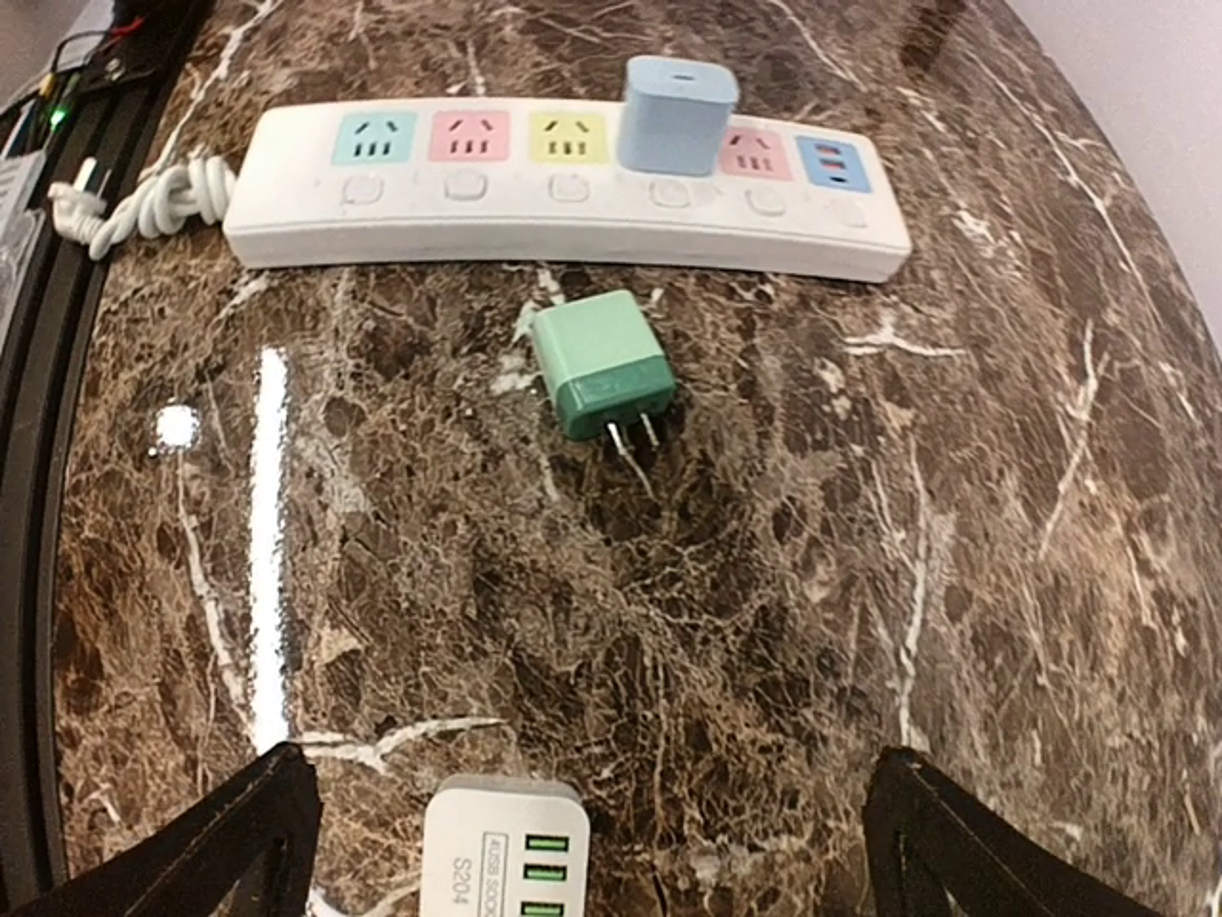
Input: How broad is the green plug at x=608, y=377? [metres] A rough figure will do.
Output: 0.04 metres
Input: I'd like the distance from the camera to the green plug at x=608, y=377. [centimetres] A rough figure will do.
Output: 22 centimetres
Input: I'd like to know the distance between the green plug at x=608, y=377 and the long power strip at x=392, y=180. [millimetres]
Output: 122 millimetres
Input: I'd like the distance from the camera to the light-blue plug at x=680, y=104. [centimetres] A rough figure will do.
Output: 22 centimetres
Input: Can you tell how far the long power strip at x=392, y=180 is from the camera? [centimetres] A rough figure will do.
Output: 24 centimetres
